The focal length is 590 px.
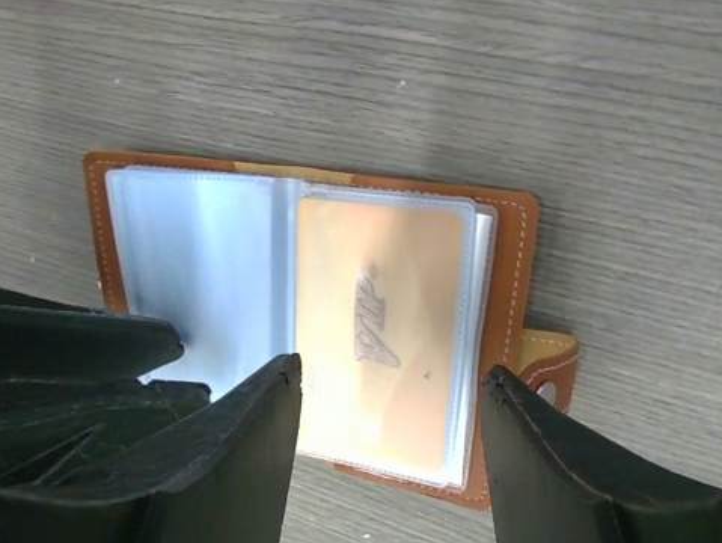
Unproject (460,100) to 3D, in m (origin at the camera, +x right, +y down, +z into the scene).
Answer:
(0.030, -0.050, 0.176)

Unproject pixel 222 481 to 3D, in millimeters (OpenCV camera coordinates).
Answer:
(-19, 29, 82)

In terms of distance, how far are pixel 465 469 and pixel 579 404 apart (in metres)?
0.04

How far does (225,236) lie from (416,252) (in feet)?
0.22

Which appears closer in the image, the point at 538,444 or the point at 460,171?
the point at 538,444

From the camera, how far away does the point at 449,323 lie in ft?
0.59

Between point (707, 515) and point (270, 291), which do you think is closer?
point (707, 515)

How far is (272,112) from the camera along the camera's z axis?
0.20 metres

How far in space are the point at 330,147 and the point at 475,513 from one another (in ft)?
0.44

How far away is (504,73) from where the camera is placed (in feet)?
0.56

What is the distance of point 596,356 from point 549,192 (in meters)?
0.05

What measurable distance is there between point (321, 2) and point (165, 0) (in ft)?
0.19

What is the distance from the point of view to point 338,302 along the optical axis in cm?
19.2

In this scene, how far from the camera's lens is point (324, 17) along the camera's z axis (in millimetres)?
186

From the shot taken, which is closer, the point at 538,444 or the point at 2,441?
the point at 538,444

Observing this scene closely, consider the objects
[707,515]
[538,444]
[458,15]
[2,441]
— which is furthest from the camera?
[458,15]

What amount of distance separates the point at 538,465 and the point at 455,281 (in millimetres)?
96

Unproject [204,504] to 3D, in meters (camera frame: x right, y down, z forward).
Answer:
(-0.020, 0.030, 0.075)

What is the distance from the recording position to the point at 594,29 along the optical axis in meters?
0.16

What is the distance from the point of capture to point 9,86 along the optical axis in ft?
0.78

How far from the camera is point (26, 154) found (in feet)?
0.79

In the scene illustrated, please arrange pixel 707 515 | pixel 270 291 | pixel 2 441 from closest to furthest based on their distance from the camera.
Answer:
1. pixel 707 515
2. pixel 2 441
3. pixel 270 291

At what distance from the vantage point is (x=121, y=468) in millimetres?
81
